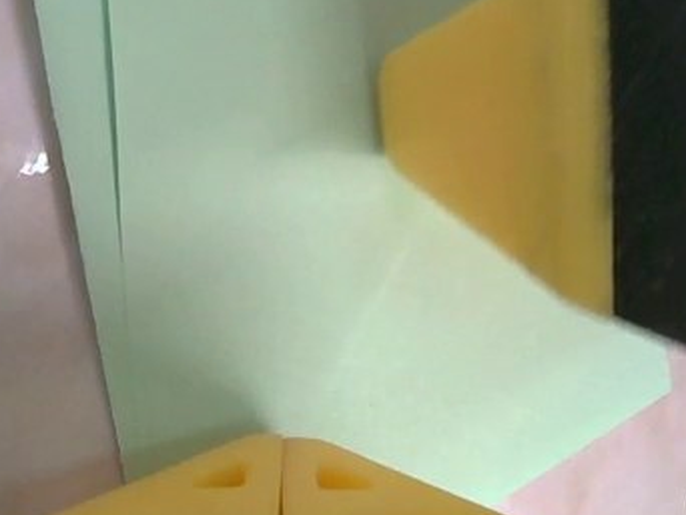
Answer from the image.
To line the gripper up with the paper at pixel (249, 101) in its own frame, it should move 0.2 in left and 1.5 in up.
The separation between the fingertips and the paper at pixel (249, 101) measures 1.8 in.
